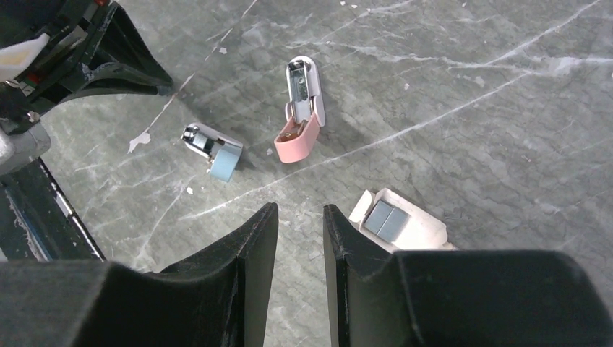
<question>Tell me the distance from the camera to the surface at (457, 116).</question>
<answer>The surface at (457, 116) sits 24.5 cm from the camera.</answer>
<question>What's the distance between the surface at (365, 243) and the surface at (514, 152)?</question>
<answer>The 3D distance between the surface at (365, 243) and the surface at (514, 152) comes to 19.7 cm.</answer>
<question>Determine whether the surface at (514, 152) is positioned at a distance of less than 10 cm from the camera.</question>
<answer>No</answer>
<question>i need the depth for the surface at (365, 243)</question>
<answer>Along the camera's viewing axis, the surface at (365, 243) is 9.4 cm out.</answer>
